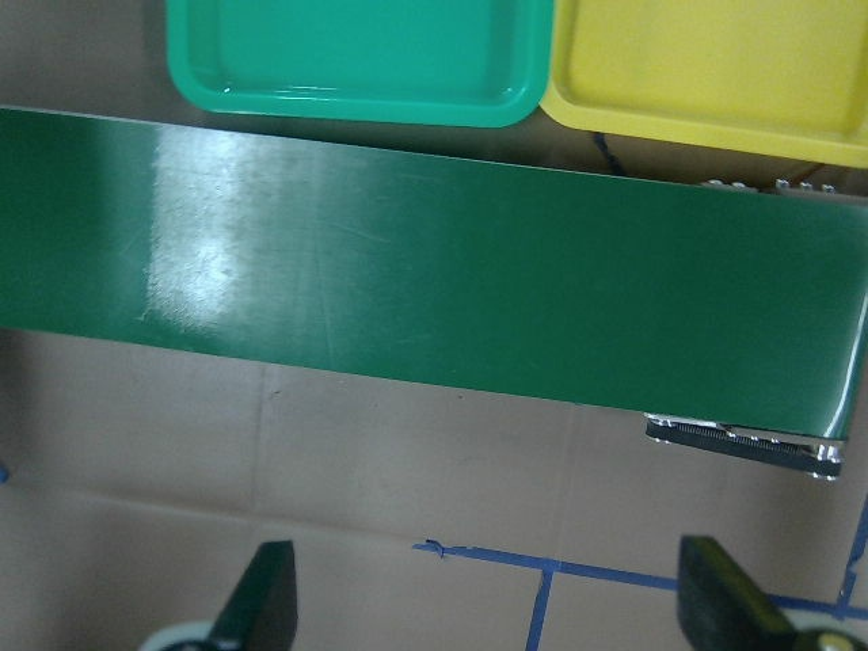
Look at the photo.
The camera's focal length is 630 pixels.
Question: where's the yellow tray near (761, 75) from the tool tip, lateral vertical and depth
Use m.
Answer: right 0.216 m, up 0.208 m, forward 0.299 m

